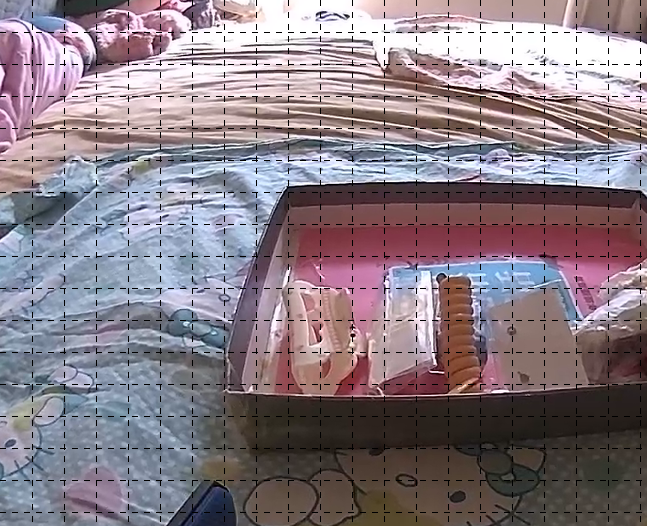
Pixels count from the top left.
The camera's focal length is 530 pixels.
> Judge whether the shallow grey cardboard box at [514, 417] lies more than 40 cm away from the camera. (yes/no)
No.
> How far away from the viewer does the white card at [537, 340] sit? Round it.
25 cm.
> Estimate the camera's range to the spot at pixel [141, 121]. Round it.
78 cm.
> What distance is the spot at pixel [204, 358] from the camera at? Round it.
30 cm.
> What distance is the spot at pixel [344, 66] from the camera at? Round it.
98 cm.
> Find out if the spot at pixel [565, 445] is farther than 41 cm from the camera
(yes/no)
No.
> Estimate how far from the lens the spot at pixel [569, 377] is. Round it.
23 cm.
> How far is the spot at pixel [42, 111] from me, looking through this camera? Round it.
97 cm.
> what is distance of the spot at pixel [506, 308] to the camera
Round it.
27 cm.
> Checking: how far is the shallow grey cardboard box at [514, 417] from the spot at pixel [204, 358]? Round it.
17 cm.
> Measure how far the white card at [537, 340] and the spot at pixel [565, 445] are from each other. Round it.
6 cm.
